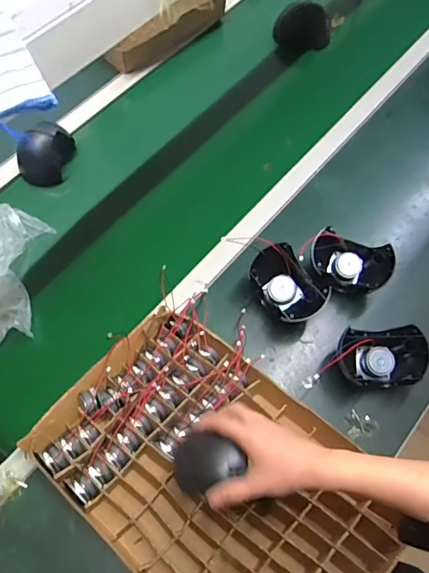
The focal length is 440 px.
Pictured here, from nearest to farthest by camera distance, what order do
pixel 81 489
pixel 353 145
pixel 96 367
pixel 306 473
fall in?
pixel 306 473 < pixel 81 489 < pixel 96 367 < pixel 353 145

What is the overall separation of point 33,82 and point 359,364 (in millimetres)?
590

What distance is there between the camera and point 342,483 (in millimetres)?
420

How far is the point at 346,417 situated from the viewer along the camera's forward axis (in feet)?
2.23

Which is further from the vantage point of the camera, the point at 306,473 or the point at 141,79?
the point at 141,79

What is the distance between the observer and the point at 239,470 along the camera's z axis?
0.46 meters

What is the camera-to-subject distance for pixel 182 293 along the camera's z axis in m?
0.76

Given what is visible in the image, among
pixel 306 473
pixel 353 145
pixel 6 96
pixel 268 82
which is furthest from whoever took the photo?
pixel 268 82

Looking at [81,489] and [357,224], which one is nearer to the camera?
[81,489]

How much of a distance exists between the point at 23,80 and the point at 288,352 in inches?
22.28

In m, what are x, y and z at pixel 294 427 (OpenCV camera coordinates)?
(0.122, 0.223, 0.665)

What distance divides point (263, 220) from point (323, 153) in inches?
8.97

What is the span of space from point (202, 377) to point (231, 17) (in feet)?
3.24

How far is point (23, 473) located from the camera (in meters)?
0.60

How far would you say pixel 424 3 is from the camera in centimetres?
158.2

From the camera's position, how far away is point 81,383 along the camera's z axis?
2.038 ft

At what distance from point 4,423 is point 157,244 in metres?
0.45

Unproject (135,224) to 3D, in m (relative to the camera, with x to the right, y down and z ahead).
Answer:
(-0.164, -0.118, 0.900)

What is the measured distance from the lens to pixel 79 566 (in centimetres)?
54.5

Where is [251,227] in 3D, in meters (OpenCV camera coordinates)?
(0.063, -0.100, 0.820)

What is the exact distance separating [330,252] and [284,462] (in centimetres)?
43.4

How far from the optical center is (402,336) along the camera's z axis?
677mm

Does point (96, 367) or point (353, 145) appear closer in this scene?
point (96, 367)
